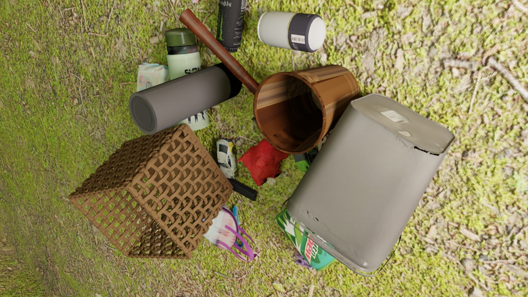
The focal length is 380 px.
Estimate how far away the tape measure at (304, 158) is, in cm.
76.6
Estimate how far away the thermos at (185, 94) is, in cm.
78.1
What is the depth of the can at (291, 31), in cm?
69.2
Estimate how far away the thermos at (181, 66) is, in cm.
89.1
